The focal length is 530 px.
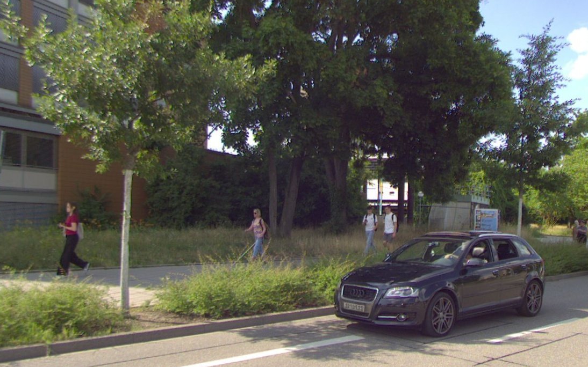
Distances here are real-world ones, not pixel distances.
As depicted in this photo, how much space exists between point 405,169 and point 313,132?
7.12 meters

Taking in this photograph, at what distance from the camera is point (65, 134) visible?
8358 mm

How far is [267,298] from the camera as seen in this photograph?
8.69 meters

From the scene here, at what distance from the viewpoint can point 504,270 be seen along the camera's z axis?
26.2ft

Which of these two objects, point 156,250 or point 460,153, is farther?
point 460,153

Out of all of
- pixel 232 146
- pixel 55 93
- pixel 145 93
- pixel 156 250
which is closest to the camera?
pixel 55 93

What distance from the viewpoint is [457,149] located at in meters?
23.6

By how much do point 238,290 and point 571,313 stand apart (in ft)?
18.7

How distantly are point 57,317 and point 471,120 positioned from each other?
616 inches

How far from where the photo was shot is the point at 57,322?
22.9ft

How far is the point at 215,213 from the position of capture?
2760 cm

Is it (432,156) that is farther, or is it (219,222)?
(219,222)

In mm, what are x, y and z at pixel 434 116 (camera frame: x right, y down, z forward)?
(5487, -2531, 20640)

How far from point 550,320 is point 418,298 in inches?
107

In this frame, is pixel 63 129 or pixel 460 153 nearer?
pixel 63 129

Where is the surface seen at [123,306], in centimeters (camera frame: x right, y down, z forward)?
(-244, 172, 787)

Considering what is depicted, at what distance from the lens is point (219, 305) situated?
8.26 m

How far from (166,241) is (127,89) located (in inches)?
476

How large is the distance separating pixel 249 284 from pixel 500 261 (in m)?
4.15

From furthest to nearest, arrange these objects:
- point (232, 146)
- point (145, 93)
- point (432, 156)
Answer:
point (432, 156) → point (232, 146) → point (145, 93)

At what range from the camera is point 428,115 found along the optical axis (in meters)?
19.5

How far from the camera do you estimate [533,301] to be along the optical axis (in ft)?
28.5

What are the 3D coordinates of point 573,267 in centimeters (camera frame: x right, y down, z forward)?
(868, 248, 1572)
